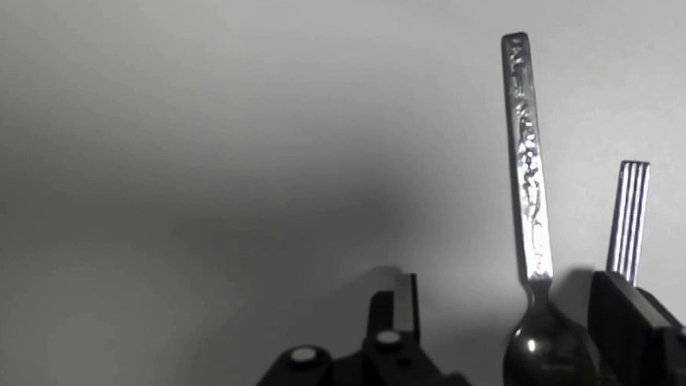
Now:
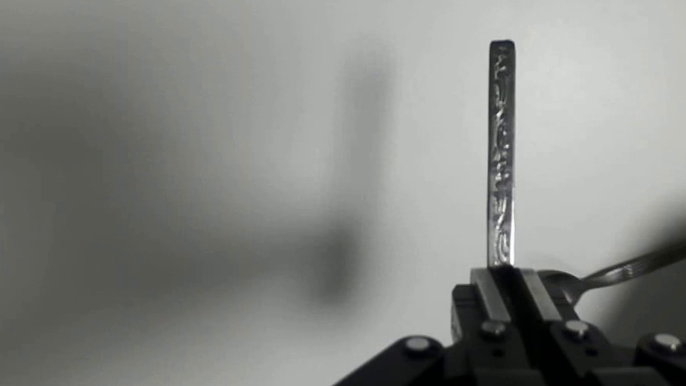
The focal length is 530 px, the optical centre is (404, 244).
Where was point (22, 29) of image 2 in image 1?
out of view
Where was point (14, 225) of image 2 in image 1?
out of view
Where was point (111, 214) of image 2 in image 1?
out of view
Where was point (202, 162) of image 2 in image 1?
[66, 327]
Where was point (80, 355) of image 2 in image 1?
out of view
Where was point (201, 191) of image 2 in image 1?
[66, 366]
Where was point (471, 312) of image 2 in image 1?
on the gripper
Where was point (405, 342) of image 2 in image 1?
on the gripper
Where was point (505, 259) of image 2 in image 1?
moved
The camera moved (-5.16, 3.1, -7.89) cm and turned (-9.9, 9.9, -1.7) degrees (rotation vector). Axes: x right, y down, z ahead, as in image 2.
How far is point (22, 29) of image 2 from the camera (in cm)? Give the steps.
Match in image 1: out of view, so can't triangulate
Depth ≈ 21.1 cm
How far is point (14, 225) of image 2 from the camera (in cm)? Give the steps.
Match in image 1: out of view, so can't triangulate
Depth ≈ 22.9 cm
